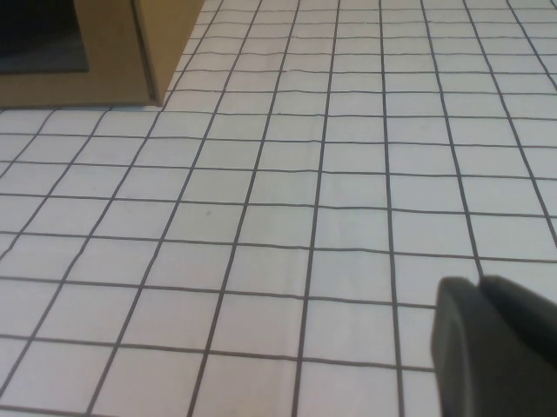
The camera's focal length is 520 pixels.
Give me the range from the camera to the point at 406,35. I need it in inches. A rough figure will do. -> 21 in
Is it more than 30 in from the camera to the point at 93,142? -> nope
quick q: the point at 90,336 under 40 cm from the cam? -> yep
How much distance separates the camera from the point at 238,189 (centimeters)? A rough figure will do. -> 36 cm
